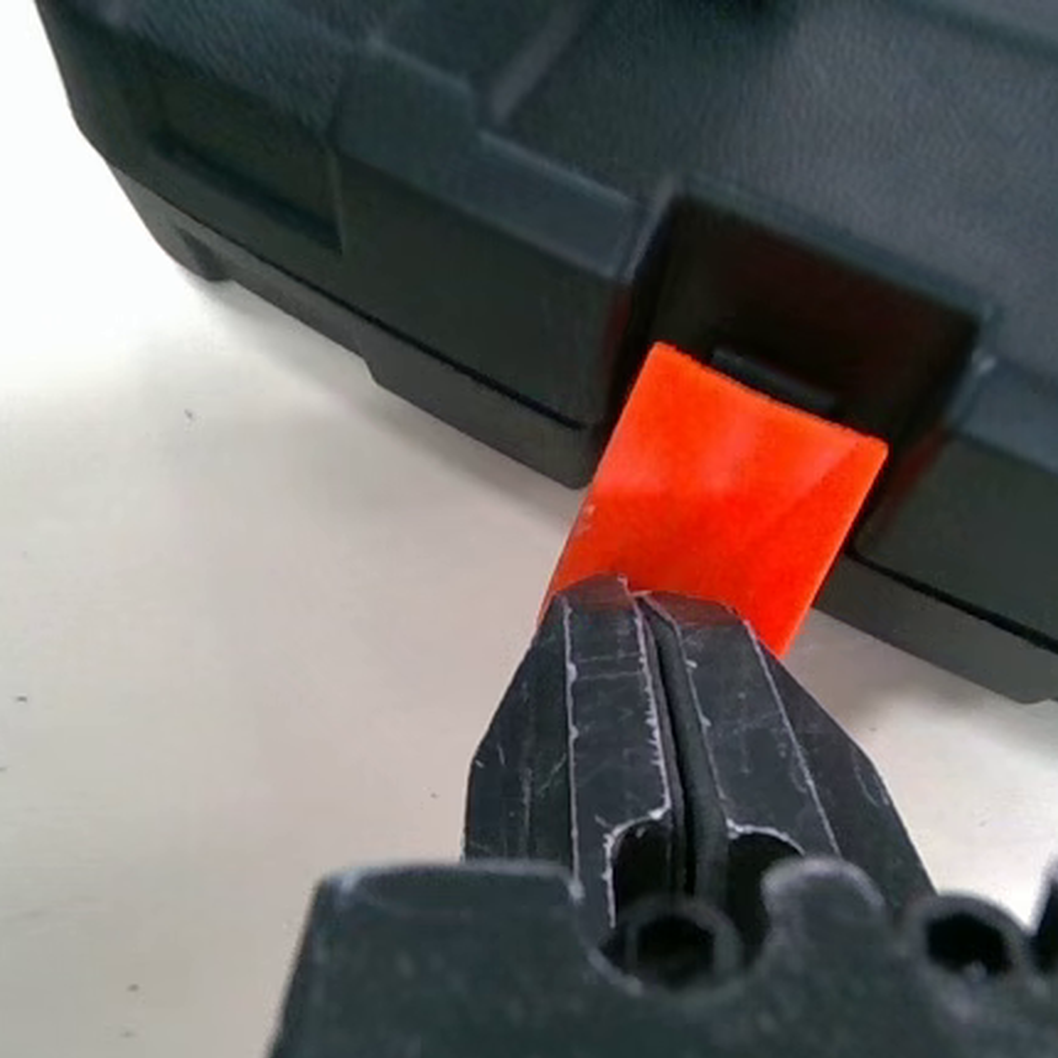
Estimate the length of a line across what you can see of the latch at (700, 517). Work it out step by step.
Physical size ≈ 2.6 cm
Edges: (597, 471), (828, 574)
Apparent size = √((828 - 597)² + (574 - 471)²) = 253 px
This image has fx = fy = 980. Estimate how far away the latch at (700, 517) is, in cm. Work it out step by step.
Depth = focal length × physical size / apparent size = 980 × 2.6 / 253 = 10.1 cm
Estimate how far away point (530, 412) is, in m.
0.130
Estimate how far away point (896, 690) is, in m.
0.136
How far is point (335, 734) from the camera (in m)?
0.140
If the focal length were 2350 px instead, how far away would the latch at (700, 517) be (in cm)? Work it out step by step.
Depth = focal length × physical size / apparent size = 2350 × 2.6 / 253 = 24.2 cm
